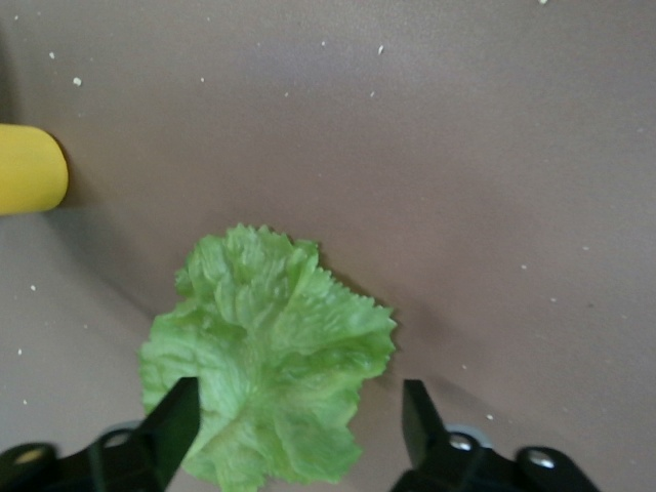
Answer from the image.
Q1. Compared with the lettuce, which side edge of the frame is the yellow squeeze bottle @ (33, 163) farther from, right or left?
A1. Right

Q2. If a robot misplaced the yellow squeeze bottle @ (33, 163) onto the lettuce's location, which direction in the image fixes it, right or left?
A2. Left

